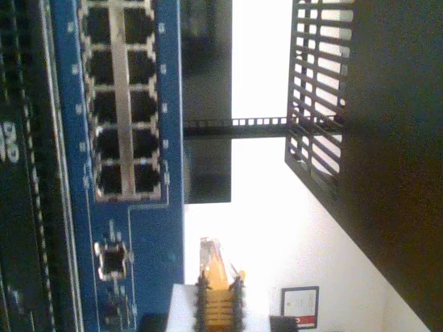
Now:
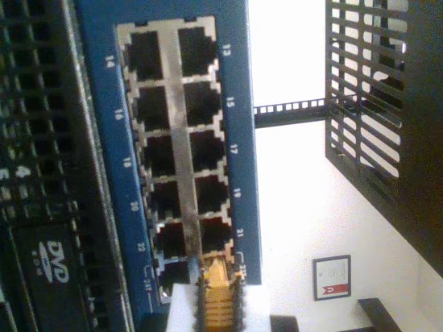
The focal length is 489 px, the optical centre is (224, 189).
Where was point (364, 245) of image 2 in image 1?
[332, 277]
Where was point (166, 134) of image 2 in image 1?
[109, 49]
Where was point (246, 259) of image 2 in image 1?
[170, 168]
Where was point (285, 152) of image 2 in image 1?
[261, 179]
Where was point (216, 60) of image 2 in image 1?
out of view
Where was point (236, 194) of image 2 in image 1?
[164, 109]
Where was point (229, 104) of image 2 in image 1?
[161, 30]
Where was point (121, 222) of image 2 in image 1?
[67, 121]
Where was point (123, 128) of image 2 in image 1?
[74, 39]
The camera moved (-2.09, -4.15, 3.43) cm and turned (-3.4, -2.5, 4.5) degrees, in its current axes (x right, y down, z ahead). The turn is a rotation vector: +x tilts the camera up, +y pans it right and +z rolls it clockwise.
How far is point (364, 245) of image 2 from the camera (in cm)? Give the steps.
Same point in image 1: (332, 277)
Lens distortion: small
Without the rotation = (332, 277) rotated by (3.4, 2.5, -4.5) degrees = (359, 239)
Parallax in y = 239 - 245 = -6 px, too small to triangulate
Depth by eye: about 322.1 cm
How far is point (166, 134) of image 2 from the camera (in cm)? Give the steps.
Same point in image 1: (109, 49)
Lens distortion: small
Without the rotation = (109, 49) rotated by (3.4, 2.5, -4.5) degrees = (118, 27)
Parallax in y = 27 - 134 = -107 px
Pixels from centre = 27 - 189 = -162 px
Depth = (focal length * move down - pixels from centre * move ahead) / parallax = (489 * (-4.15) - (-162) * 3.43) / (-107) = (-2029.35 - (-555.66)) / (-107) = -1473.69 / (-107) = 13.8 cm
